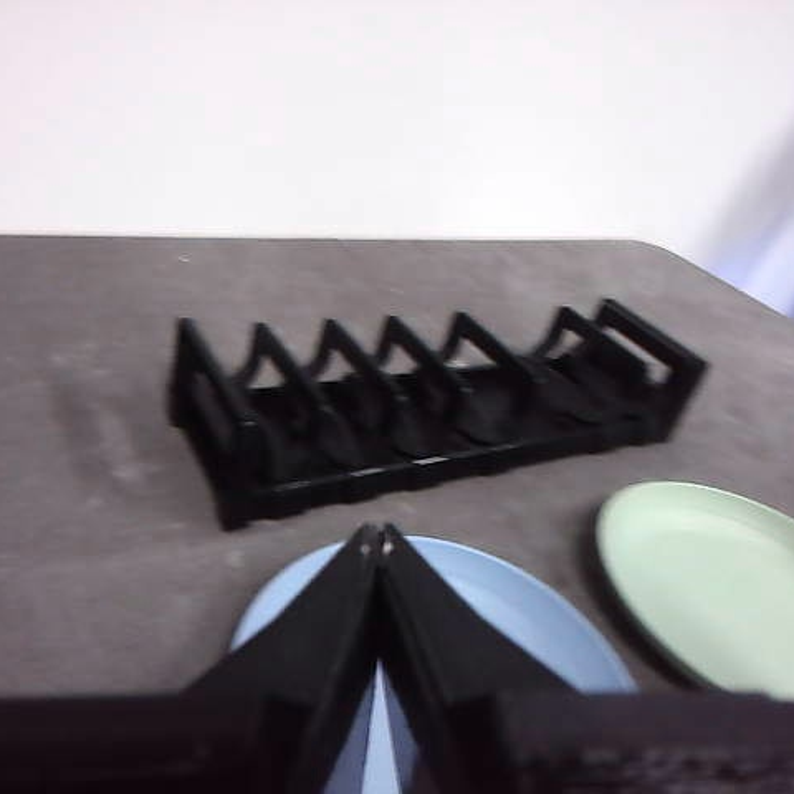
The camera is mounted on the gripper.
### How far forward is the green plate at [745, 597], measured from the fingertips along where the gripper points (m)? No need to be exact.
0.30

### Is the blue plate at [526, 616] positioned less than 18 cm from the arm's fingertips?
No

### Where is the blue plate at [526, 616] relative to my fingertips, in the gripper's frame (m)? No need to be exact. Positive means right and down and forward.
(0.08, 0.19, 0.23)

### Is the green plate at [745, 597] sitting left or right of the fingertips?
right

